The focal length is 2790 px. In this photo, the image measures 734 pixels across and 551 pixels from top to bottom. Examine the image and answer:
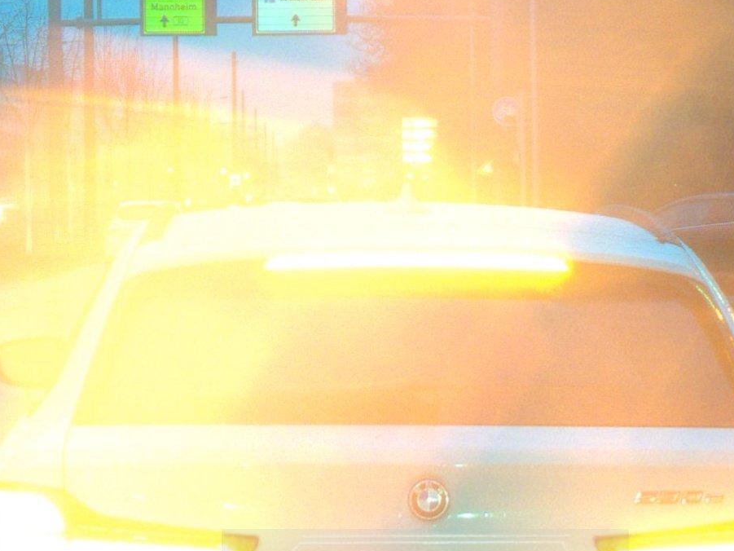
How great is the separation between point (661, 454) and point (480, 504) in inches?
13.5

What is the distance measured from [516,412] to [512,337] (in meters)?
0.14

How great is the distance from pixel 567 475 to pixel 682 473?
203 mm

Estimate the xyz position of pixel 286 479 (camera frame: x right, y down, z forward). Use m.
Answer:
(-0.14, 0.35, 4.85)

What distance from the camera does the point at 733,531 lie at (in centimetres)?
486

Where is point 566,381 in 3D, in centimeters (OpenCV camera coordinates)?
(35, 18, 491)

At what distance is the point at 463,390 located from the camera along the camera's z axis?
4.92 metres

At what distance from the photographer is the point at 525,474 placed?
4.91m

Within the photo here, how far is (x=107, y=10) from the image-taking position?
226ft

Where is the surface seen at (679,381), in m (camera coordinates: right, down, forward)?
(0.55, 0.19, 4.92)

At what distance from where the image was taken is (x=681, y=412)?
4954mm

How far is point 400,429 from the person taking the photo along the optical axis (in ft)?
16.1

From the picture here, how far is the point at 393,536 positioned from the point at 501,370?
0.35m

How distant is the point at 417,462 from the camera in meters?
4.89

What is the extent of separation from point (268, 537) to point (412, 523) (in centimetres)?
25

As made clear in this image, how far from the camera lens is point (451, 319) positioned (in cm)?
496

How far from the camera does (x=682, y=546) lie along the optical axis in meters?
4.89

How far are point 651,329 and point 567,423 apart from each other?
0.72 feet
